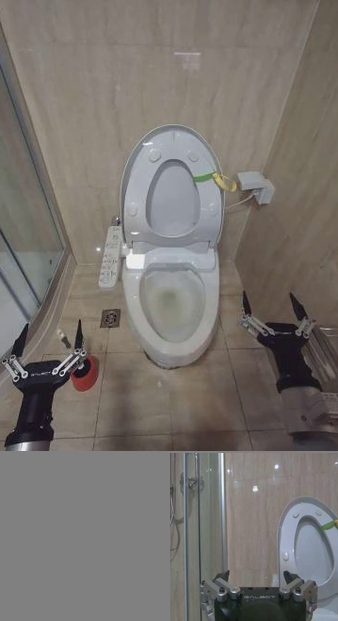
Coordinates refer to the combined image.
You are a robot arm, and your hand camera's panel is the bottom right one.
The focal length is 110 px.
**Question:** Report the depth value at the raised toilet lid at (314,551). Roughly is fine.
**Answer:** Looks like 67 cm.

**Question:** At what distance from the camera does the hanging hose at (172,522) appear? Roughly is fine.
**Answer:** Its depth is about 105 cm.

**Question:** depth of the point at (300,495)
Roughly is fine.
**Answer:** 97 cm, roughly.

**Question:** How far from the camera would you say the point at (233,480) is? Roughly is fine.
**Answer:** I'd estimate 102 cm.

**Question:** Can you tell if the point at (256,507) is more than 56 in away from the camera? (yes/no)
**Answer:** no

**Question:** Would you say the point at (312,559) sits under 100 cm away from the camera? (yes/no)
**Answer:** yes

